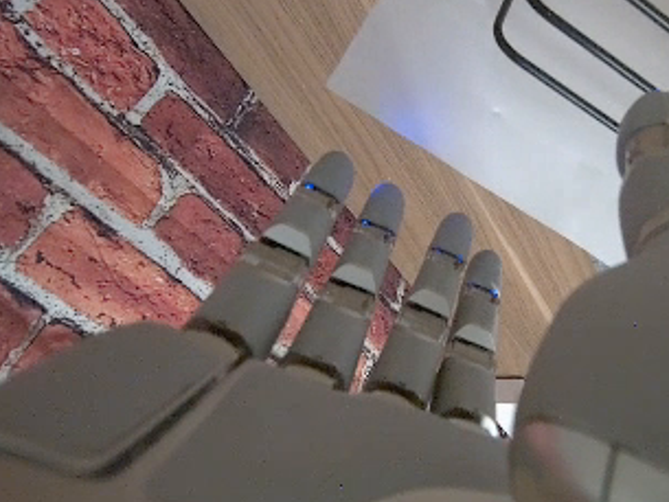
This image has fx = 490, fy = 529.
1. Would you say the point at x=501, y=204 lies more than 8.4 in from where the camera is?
Yes.
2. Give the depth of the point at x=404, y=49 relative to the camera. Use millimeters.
Roughly 183 mm from the viewpoint.
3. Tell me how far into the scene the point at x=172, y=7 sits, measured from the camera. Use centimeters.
The depth is 50.2 cm.
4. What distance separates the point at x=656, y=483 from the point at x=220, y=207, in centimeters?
My estimate is 48.5 cm.
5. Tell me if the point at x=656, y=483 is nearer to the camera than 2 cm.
No.
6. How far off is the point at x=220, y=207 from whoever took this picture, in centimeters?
Roughly 50.1 cm.
